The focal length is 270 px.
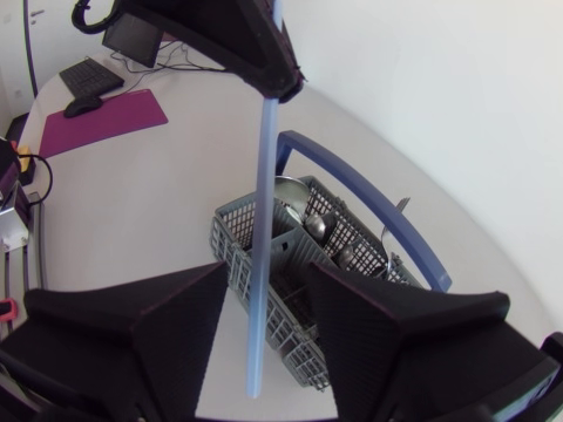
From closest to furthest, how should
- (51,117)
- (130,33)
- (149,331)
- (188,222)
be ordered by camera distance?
(149,331)
(188,222)
(51,117)
(130,33)

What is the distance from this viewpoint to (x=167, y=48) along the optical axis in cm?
105.1

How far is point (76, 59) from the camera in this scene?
1.057 metres

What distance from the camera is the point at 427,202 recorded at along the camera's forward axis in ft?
1.945

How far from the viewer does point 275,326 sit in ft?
0.854

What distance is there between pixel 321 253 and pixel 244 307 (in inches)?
5.25

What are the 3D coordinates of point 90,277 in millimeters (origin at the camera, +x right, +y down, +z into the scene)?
(-271, 99, 303)

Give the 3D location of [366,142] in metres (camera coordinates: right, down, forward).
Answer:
(0.245, -0.194, 0.720)

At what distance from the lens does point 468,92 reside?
501mm

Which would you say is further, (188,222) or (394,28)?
(394,28)

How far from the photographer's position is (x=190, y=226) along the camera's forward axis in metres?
0.406

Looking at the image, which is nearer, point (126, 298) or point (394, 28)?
point (126, 298)

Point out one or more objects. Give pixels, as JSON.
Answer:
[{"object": "long light-blue utensil handle", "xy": [264, 176]}]

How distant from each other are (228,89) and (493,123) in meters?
0.782

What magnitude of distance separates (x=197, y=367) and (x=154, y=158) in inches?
19.43

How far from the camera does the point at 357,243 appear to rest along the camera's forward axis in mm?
316

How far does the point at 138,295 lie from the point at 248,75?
7.7cm

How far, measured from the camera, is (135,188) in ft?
1.421
